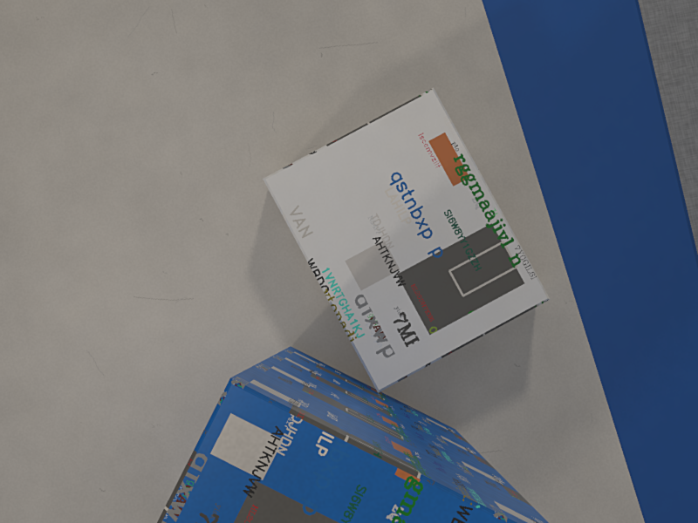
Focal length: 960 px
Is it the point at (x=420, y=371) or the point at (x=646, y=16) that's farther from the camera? The point at (x=646, y=16).
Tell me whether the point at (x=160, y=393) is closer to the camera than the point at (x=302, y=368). No.
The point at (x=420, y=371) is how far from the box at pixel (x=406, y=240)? 2.2 inches.
